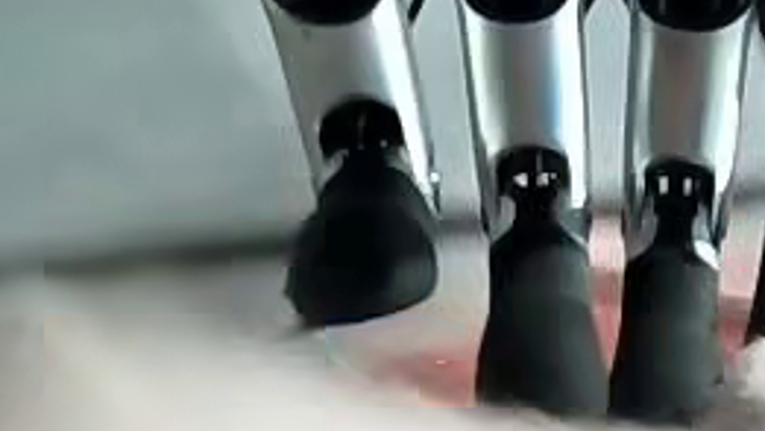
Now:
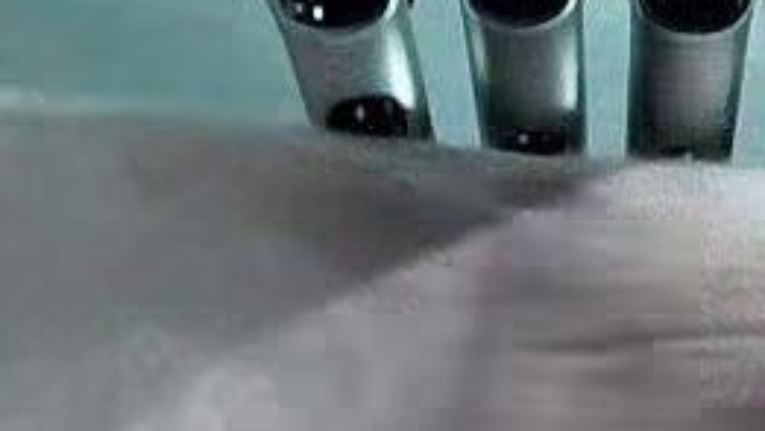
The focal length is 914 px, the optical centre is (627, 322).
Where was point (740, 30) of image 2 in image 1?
on the gripper
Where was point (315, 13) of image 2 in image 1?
on the gripper
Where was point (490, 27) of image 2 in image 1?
on the gripper
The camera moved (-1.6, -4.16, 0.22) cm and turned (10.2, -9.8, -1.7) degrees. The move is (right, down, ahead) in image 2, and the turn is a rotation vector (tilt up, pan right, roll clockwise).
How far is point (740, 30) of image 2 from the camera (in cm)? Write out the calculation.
In image 1: it moves with the camera, so can't triangulate
Depth by eye ≈ 10.5 cm
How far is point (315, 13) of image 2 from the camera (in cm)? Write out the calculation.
In image 1: it moves with the camera, so can't triangulate
Depth by eye ≈ 13.1 cm
